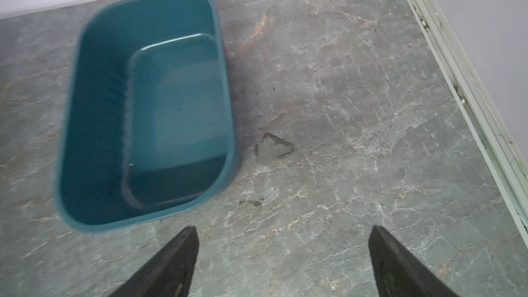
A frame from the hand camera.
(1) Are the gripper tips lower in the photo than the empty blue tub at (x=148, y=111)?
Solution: Yes.
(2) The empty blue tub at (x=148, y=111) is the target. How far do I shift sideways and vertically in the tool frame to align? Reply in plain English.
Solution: Aligning the claw with the empty blue tub at (x=148, y=111) in the gripper's own frame takes 174 mm left and 20 mm down.
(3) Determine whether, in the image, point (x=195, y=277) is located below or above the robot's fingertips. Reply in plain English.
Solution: In the image, point (x=195, y=277) is below the robot's fingertips.
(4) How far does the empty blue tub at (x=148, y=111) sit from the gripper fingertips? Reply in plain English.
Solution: The empty blue tub at (x=148, y=111) is located 254 mm from the end effector's fingertips.
